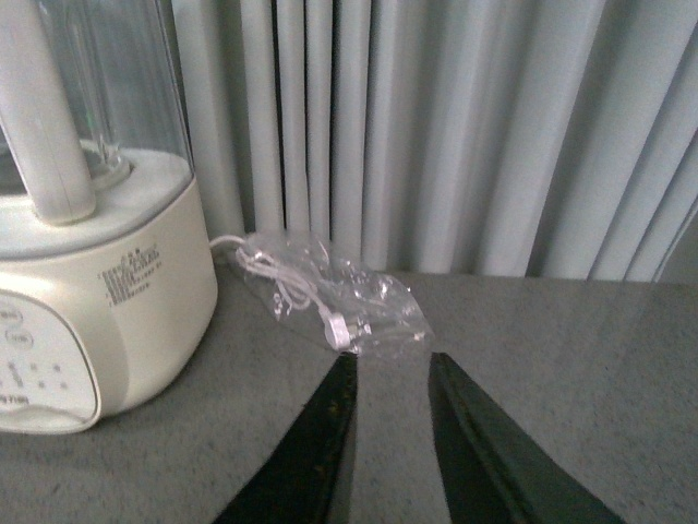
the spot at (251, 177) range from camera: 55.9 centimeters
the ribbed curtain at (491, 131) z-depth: 51.0 centimeters
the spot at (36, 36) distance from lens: 23.6 centimeters
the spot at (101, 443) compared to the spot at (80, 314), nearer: the spot at (80, 314)
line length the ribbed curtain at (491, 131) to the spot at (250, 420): 41.0 centimeters
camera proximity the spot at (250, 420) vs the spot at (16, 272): the spot at (16, 272)
